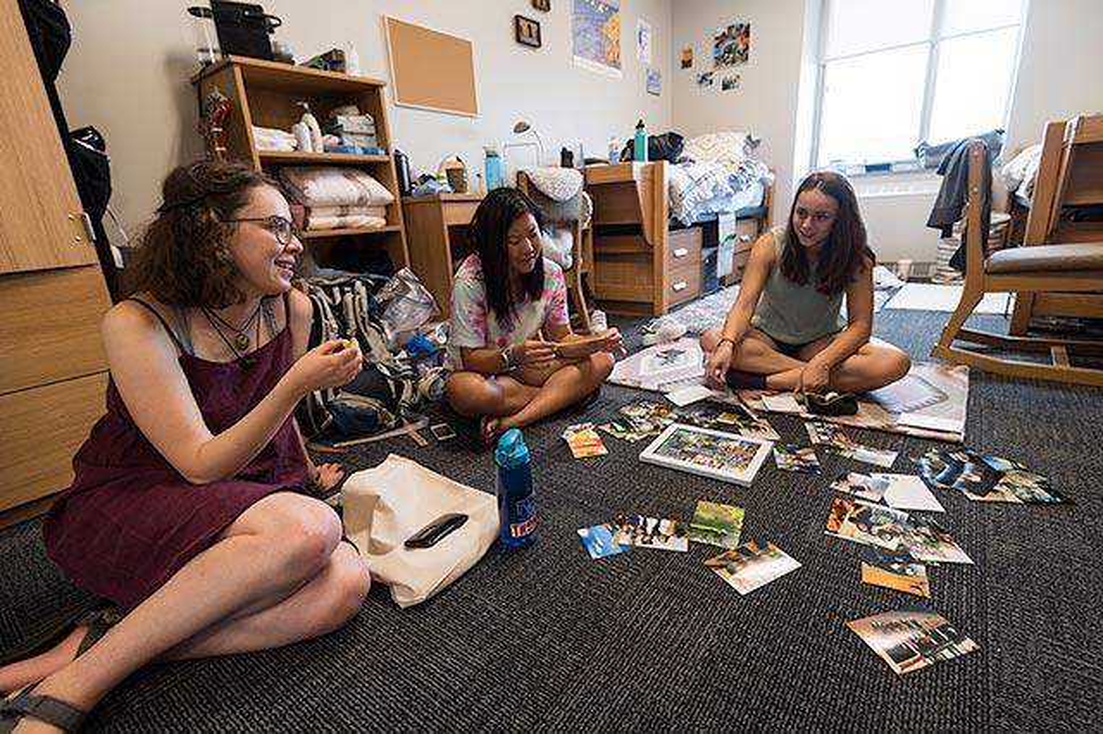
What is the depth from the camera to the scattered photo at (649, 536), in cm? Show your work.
Opposite edges: (610, 528), (687, 537)
Physical size across the line of sight ≈ 16.4 cm
Size in pixels = √((687 - 610)² + (537 - 528)²) = 78 px
Focal length ≈ 520 px
Distance = focal length × physical size / size in pixels = 520 × 16.4 / 78 = 109.3 cm
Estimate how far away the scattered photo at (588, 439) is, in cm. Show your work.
Opposite edges: (575, 425), (592, 457)
Physical size across the line of sight ≈ 10.8 cm
Size in pixels = √((592 - 575)² + (457 - 425)²) = 36 px
Distance = focal length × physical size / size in pixels = 520 × 10.8 / 36 = 156.0 cm
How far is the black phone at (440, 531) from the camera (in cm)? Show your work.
Opposite edges: (409, 549), (462, 512)
Physical size across the line of sight ≈ 13.2 cm
Size in pixels = √((462 - 409)² + (549 - 512)²) = 65 px
Distance = focal length × physical size / size in pixels = 520 × 13.2 / 65 = 105.6 cm
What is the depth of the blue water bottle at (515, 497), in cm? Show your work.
Opposite edges: (512, 428), (519, 549)
Physical size across the line of sight ≈ 24.2 cm
Size in pixels = √((519 - 512)² + (549 - 428)²) = 121 px
Distance = focal length × physical size / size in pixels = 520 × 24.2 / 121 = 104.0 cm
